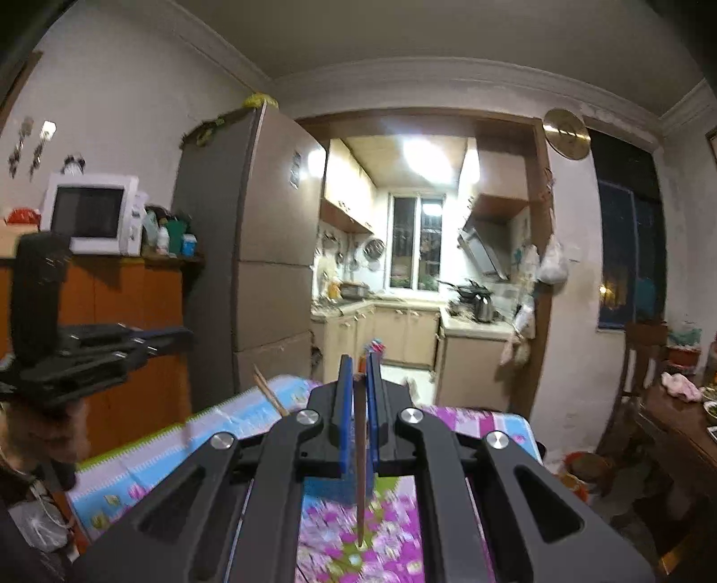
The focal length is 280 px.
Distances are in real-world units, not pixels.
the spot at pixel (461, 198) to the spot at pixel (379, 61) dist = 1.6 m.
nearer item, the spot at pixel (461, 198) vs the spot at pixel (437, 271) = The spot at pixel (461, 198).
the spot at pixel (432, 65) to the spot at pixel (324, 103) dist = 0.8 m.
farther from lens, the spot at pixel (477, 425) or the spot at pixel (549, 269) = The spot at pixel (549, 269).
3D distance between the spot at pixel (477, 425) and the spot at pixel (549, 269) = 1.0 m.
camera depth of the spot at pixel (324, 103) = 1.5 m.
